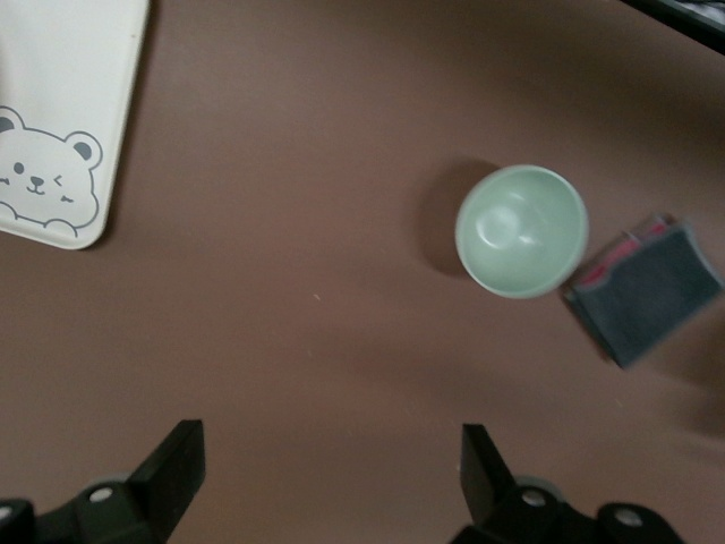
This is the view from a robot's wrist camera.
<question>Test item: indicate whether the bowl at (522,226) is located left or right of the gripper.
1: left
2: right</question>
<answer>2</answer>
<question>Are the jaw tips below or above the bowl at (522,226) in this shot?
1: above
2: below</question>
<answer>2</answer>
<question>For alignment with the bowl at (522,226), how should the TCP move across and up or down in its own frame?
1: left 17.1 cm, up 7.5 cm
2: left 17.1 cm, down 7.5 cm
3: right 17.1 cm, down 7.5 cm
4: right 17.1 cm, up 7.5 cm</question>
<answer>4</answer>
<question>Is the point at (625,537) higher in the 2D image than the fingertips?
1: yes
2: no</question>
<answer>2</answer>
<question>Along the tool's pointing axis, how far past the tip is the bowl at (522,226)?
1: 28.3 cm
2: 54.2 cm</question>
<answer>1</answer>
